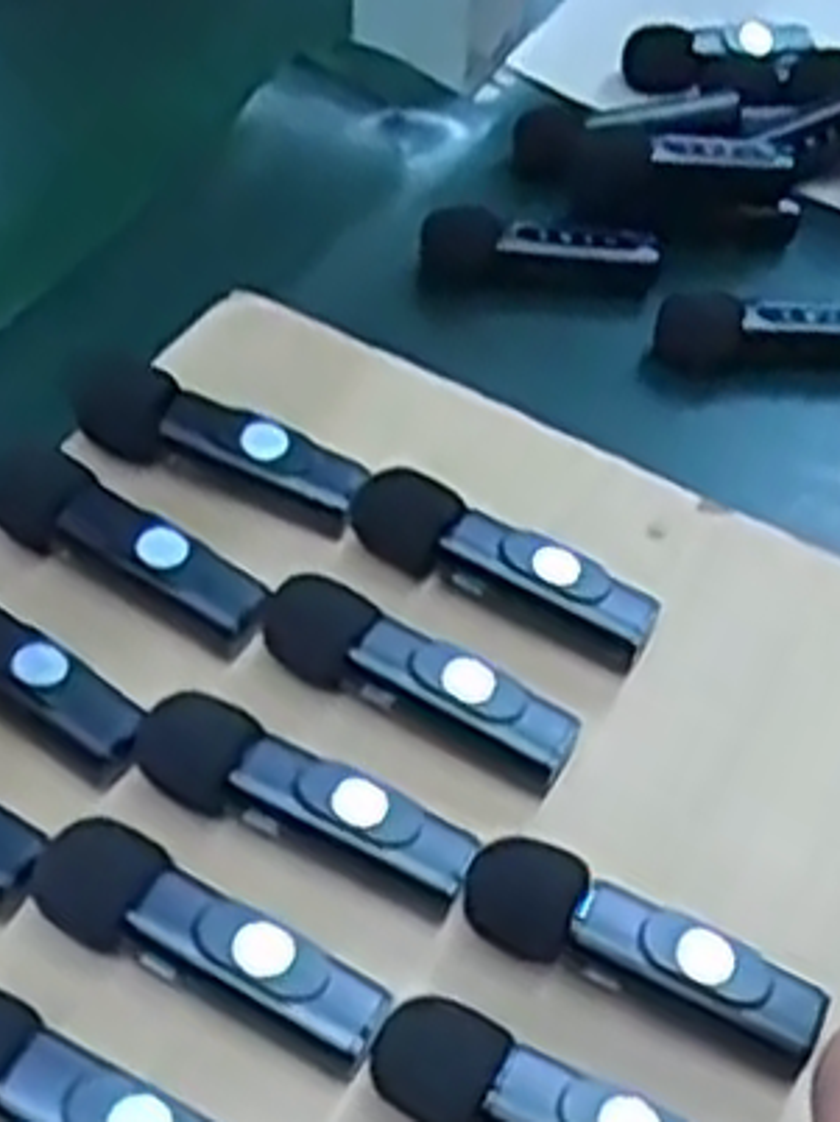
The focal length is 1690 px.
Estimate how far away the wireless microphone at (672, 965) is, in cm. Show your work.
Edge pixels: (464, 871), (821, 1025)
True span across the view ≈ 6.7 cm
Span in pixels = √((821 - 464)² + (1025 - 871)²) = 389 px
Distance = focal length · true span / span in pixels = 1690 · 6.7 / 389 = 29.1 cm
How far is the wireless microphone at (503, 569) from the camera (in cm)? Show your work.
Edge pixels: (356, 494), (649, 638)
True span across the view ≈ 6.7 cm
Span in pixels = √((649 - 356)² + (638 - 494)²) = 326 px
Distance = focal length · true span / span in pixels = 1690 · 6.7 / 326 = 34.7 cm
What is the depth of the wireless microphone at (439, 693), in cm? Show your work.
Edge pixels: (265, 603), (567, 761)
True span across the view ≈ 6.5 cm
Span in pixels = √((567 - 265)² + (761 - 603)²) = 341 px
Distance = focal length · true span / span in pixels = 1690 · 6.5 / 341 = 32.2 cm
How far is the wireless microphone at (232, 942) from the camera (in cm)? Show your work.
Edge pixels: (46, 848), (366, 1048)
True span across the view ≈ 6.3 cm
Span in pixels = √((366 - 46)² + (1048 - 848)²) = 377 px
Distance = focal length · true span / span in pixels = 1690 · 6.3 / 377 = 28.2 cm
